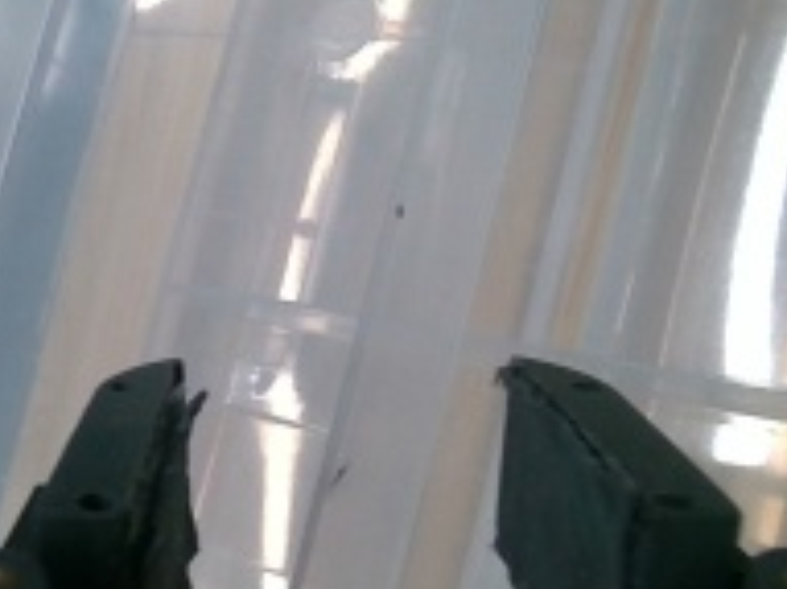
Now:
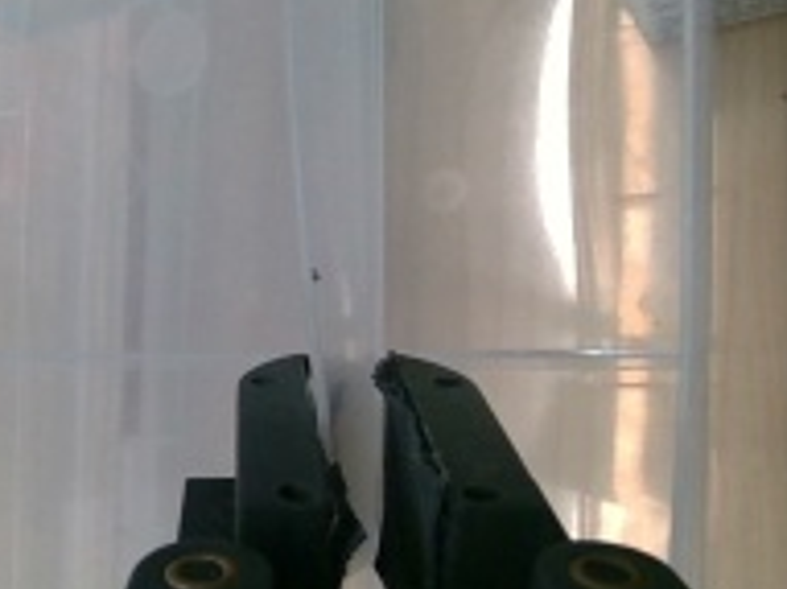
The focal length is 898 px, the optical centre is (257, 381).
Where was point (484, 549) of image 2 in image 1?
on the gripper
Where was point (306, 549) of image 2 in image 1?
on the gripper
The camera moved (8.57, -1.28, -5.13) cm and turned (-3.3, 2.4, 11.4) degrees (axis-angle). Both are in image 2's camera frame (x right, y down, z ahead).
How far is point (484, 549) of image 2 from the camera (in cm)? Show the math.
In image 1: it moves with the camera, so can't triangulate
Depth by eye ≈ 7.9 cm
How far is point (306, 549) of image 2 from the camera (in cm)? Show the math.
In image 1: it moves with the camera, so can't triangulate
Depth by eye ≈ 8.1 cm
